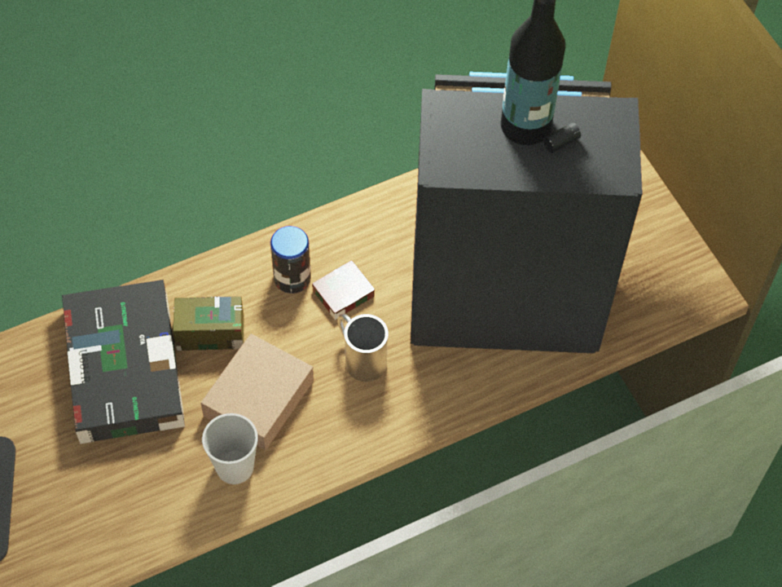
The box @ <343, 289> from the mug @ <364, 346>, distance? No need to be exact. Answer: 0.1 metres
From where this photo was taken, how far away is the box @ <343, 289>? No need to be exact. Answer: 2.7 metres
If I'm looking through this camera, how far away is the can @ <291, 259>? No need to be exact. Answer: 2.6 metres
